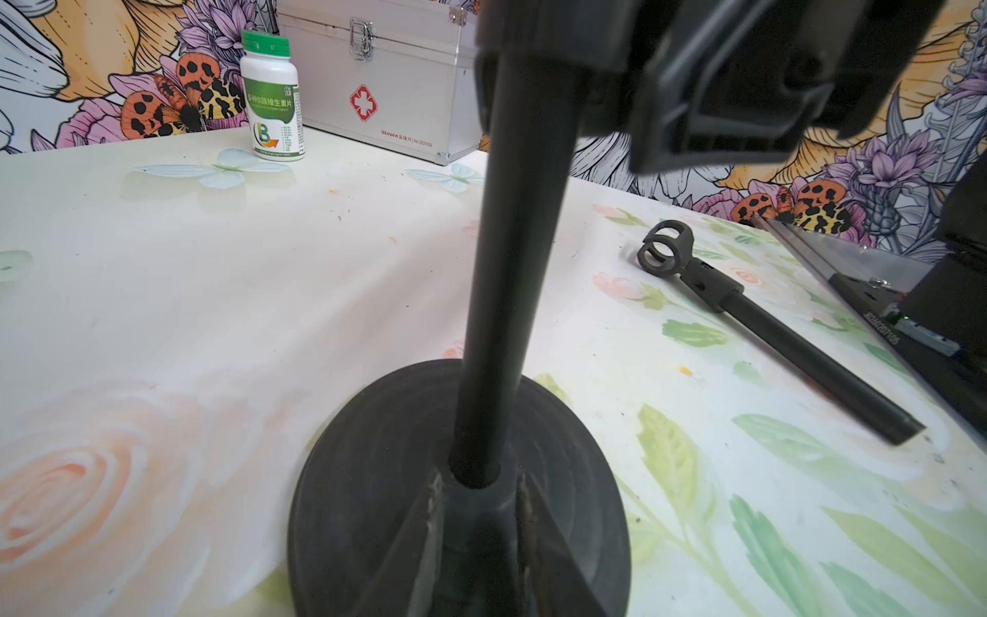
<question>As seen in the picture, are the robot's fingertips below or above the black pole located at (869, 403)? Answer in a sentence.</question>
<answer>In the picture, the robot's fingertips are below the black pole located at (869, 403).</answer>
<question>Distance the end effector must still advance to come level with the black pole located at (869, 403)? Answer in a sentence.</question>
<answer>Along the gripper's pointing direction, the black pole located at (869, 403) lies ahead of the fingertips by 8.8 cm.</answer>
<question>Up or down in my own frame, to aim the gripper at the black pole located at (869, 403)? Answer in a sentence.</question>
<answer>For pointing at the black pole located at (869, 403), the required vertical shift in gripper coordinates is down.</answer>
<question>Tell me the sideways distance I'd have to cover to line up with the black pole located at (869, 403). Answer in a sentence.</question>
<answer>Centering the tool tip on the black pole located at (869, 403) calls for a sideways translation of 22.1 cm to the right.</answer>
